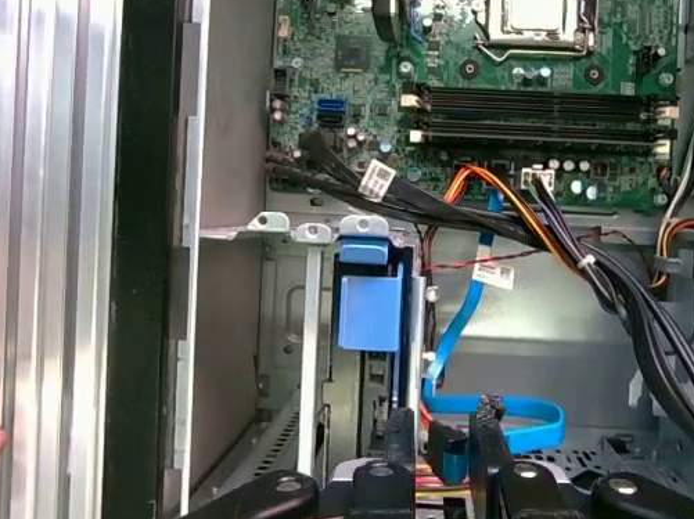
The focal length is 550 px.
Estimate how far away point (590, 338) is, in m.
0.349
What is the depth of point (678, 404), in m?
0.223
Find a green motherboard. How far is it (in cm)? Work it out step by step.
Pixel: (522, 58)
Endpoints: (277, 30), (676, 46)
Size in the image = √((676 - 277)² + (46 - 30)²) = 399 px
True size ≈ 24.1 cm
Distance = focal length · true size / size in the image = 550 · 24.1 / 399 = 33.2 cm
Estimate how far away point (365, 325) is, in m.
0.195
